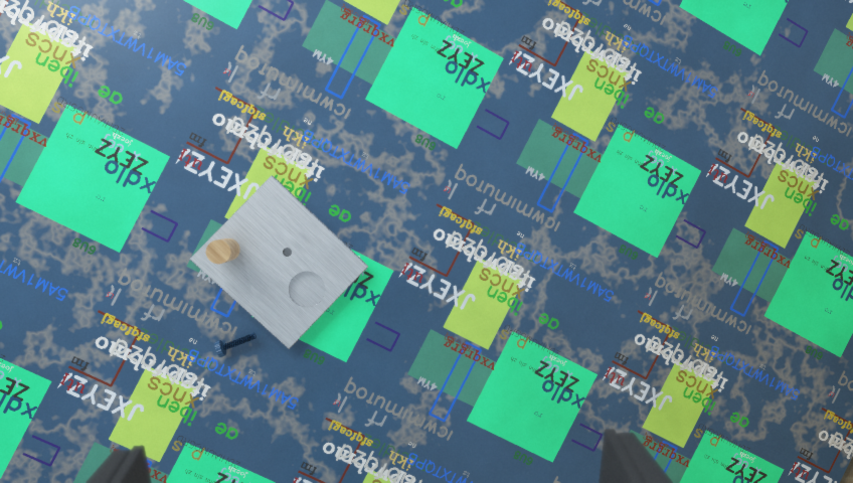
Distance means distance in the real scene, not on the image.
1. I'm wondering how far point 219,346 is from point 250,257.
Approx. 0.07 meters.
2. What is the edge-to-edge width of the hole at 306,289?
Approx. 0.03 meters.
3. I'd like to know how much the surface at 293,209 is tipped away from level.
Approx. 0°.
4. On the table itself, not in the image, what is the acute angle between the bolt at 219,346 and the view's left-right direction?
Approx. 20°.
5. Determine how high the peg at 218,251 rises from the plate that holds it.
Approx. 0.03 meters.
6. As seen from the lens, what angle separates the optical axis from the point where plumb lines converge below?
Approx. 7°.
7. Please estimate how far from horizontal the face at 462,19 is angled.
Approx. 0°.
